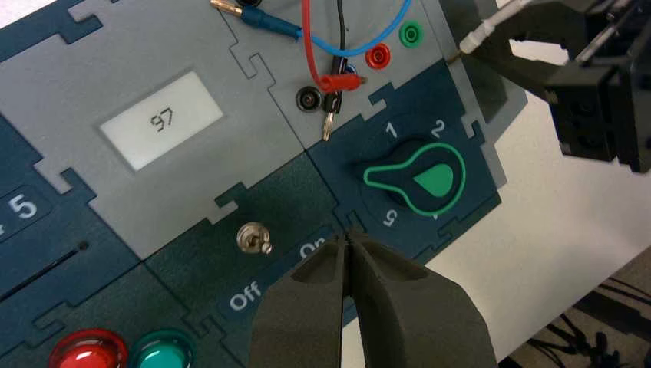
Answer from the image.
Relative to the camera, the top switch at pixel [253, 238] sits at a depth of 18.0 cm.
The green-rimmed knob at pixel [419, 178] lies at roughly 18.4 cm from the camera.
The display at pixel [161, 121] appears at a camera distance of 15.7 cm.
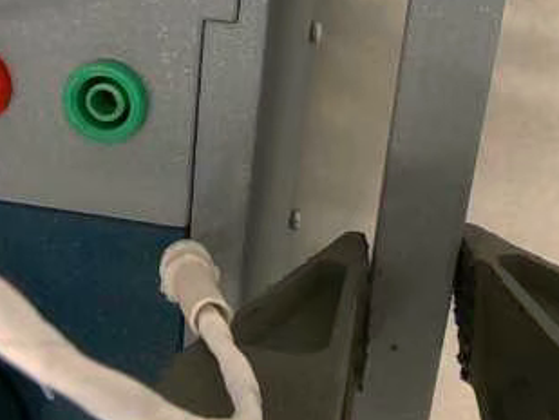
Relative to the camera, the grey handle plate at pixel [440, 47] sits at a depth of 12.1 cm.
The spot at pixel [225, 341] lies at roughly 9.0 cm from the camera.
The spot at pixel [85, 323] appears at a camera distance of 15.3 cm.
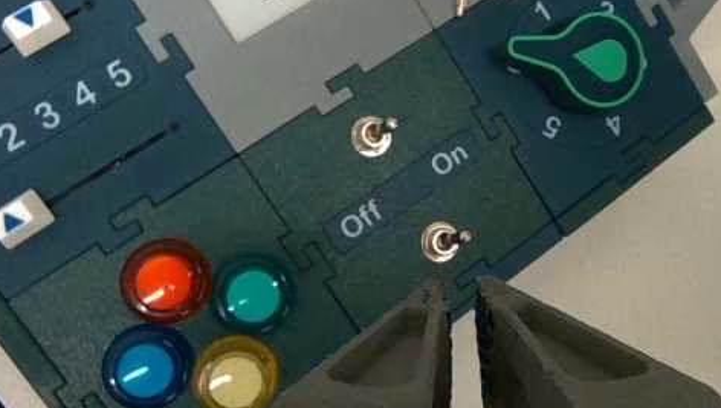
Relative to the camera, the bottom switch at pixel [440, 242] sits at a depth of 28.8 cm.
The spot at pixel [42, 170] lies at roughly 25.9 cm from the camera.
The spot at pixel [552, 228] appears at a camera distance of 29.8 cm.
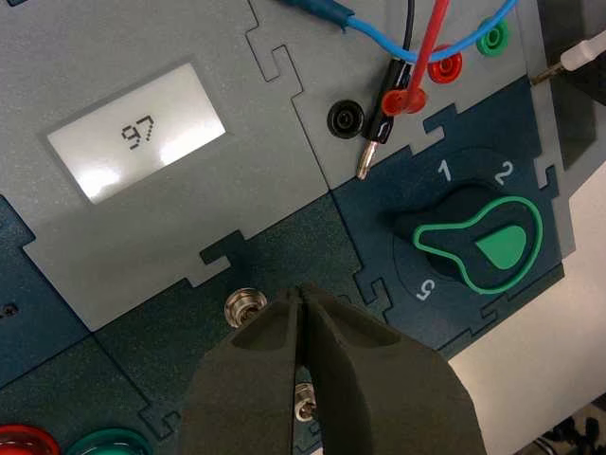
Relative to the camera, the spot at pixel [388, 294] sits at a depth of 18.4 cm.
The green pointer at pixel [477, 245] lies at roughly 16.6 cm from the camera.
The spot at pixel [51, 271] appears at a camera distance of 12.7 cm.
